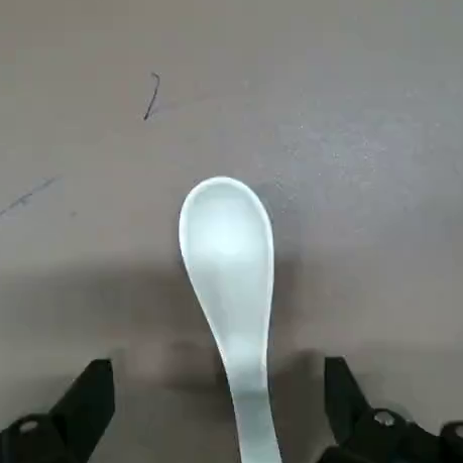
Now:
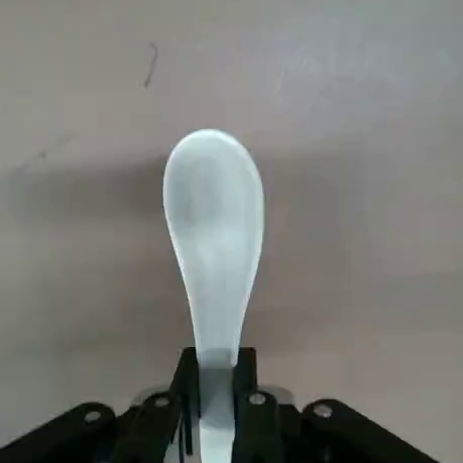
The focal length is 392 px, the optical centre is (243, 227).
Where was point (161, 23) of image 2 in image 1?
[165, 51]
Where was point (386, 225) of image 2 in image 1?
[447, 278]
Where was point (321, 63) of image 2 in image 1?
[348, 86]
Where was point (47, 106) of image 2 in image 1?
[30, 144]
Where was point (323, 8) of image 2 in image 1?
[346, 29]
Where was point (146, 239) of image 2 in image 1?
[139, 304]
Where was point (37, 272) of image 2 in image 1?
out of view
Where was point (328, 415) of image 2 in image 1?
on the gripper
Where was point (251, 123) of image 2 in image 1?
[269, 156]
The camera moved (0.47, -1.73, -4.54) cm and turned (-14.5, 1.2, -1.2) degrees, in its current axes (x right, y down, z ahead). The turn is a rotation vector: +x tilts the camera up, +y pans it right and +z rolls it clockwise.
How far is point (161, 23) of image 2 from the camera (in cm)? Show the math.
In image 1: (165, 51)
Lens distortion: small
Corrected for the turn = (165, 51) rotated by (14.5, -1.2, 1.2) degrees = (148, -90)
Disparity in y = -90 - 23 = -113 px
Pixels from centre = -90 - 227 = -317 px
Depth = (focal length * move down - pixels from centre * move ahead) / disparity = (392 * (-1.73) - (-317) * (-4.54)) / (-113) = (-678.16 - 1439.18) / (-113) = -2117.34 / (-113) = 18.7 cm
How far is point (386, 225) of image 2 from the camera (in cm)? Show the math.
In image 1: (447, 278)
Lens distortion: small
Corrected for the turn = (447, 278) rotated by (14.5, -1.2, 1.2) degrees = (436, 182)
Disparity in x = 436 - 386 = 50 px
Pixels from centre = 436 - 243 = 193 px
Depth = (focal length * move right - pixels from centre * move ahead) / disparity = (392 * 0.47 - 193 * (-4.54)) / 50 = (184.24 - (-876.22)) / 50 = 1060.46 / 50 = 21.2 cm
